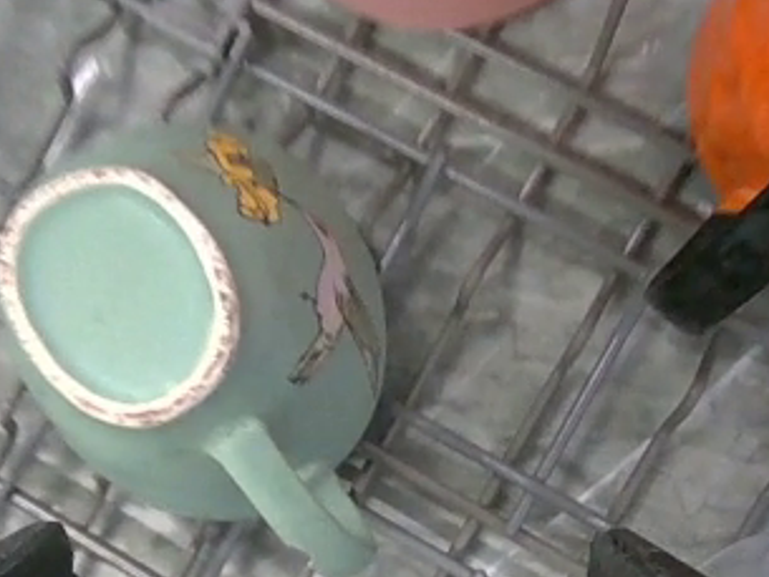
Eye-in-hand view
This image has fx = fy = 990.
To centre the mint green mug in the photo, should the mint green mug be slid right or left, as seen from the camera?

right

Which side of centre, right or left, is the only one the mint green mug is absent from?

right

